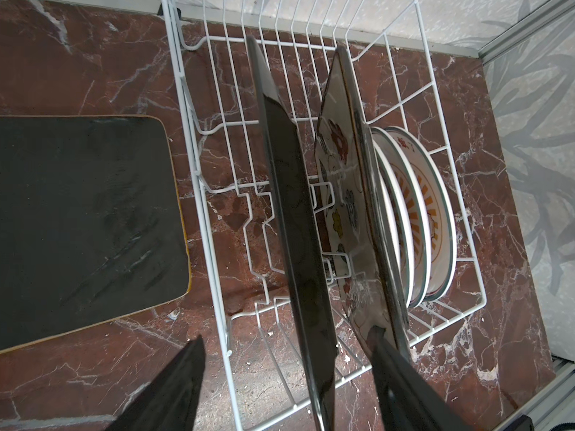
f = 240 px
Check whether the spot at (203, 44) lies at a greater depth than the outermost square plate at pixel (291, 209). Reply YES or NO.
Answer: YES
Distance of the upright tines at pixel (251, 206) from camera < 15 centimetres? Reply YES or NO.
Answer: NO
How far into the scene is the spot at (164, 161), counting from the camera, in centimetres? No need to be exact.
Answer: That's 29 centimetres.
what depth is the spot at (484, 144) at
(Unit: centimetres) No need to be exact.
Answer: Somewhere near 55 centimetres.
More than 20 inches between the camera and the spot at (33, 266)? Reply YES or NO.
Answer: NO
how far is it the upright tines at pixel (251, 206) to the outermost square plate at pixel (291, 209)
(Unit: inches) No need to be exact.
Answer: ~8 inches
